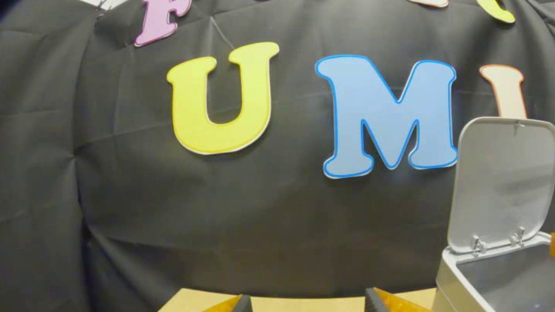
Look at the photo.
1. What's the camera depth reading for the point at [467, 183]? No need to be exact.
roughly 26cm
2. What's the camera depth reading for the point at [455, 232]? No need to be exact.
roughly 27cm
3. What's the camera depth reading for the point at [130, 205]? No need to be exact.
roughly 71cm
